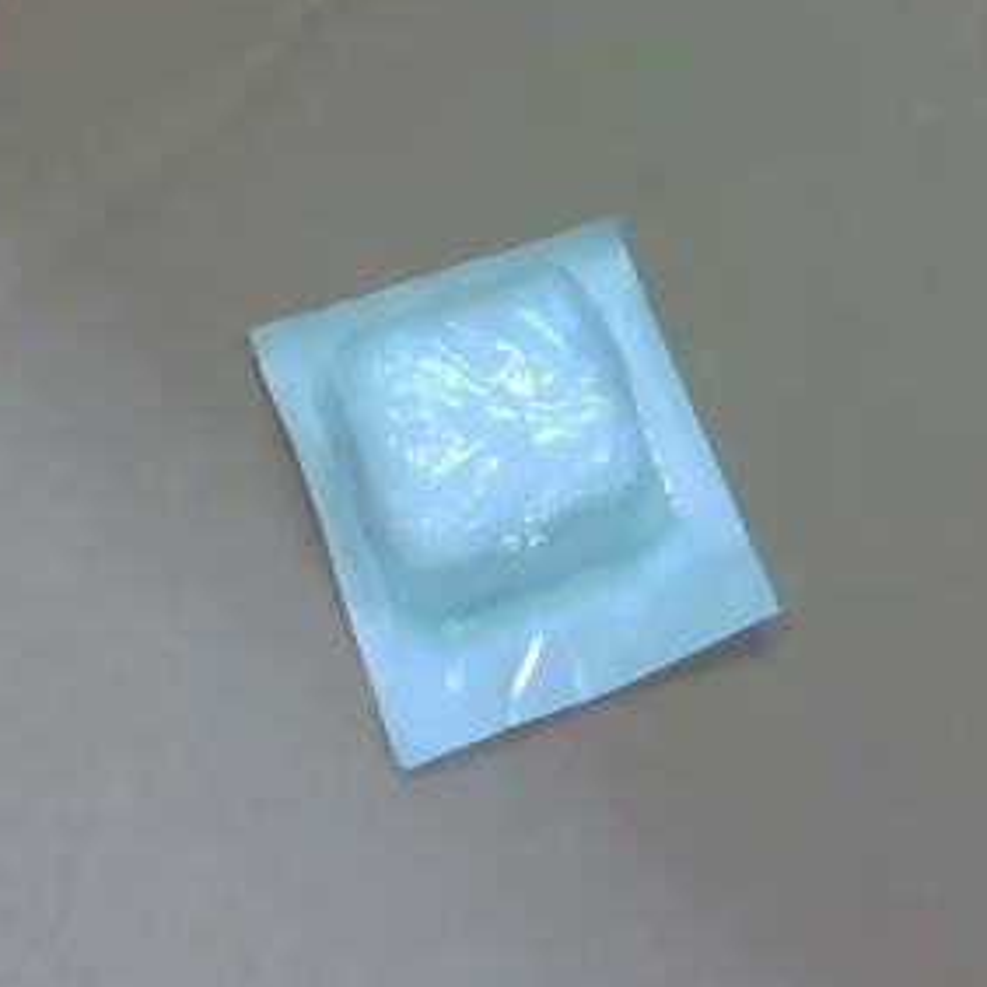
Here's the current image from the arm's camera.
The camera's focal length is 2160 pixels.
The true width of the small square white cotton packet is 7.1 cm.
